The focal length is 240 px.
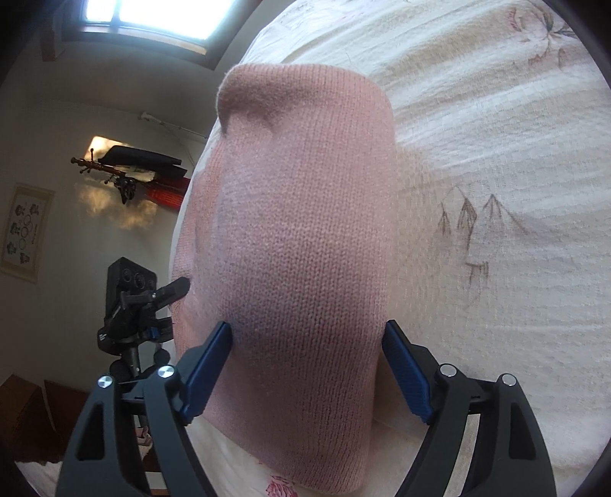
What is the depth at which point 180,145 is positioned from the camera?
1952mm

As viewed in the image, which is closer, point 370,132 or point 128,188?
point 370,132

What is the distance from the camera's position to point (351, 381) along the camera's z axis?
95mm

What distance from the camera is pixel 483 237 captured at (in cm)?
8.2

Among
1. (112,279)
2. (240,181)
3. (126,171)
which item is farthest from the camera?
(126,171)

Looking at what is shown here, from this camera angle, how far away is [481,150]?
3.19 inches

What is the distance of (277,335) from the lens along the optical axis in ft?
0.323

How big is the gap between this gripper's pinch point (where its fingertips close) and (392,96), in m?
0.166

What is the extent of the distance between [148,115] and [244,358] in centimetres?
256.5

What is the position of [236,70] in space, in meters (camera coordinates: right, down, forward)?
(-0.041, -0.112, 0.100)

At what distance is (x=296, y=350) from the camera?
97 millimetres

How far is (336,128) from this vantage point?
0.318ft

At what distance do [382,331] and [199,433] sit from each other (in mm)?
362

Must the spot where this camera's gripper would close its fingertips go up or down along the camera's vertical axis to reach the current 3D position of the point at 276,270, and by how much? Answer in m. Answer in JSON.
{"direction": "up", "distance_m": 0.032}

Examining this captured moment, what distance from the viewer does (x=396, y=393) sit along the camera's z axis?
0.328 ft

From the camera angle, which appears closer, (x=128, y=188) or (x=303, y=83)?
(x=303, y=83)

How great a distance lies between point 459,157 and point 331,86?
73 mm

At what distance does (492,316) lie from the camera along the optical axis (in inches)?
2.92

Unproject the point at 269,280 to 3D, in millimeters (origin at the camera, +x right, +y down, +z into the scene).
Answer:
(-16, 9, 99)

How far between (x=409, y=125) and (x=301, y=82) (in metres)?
0.070

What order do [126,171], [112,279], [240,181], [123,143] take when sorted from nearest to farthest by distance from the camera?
[240,181]
[112,279]
[126,171]
[123,143]

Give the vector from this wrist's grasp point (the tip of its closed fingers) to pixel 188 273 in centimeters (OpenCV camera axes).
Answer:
(-11.4, -2.3, 7.5)

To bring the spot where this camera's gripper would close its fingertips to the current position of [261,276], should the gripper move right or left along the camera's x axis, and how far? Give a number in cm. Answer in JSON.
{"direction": "left", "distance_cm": 2.0}

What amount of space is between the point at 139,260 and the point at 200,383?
7.582 feet

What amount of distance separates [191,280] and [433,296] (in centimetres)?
19.3

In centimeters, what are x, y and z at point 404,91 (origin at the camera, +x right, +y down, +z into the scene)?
(6.9, -11.9, 12.2)

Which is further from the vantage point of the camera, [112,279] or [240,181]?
[112,279]
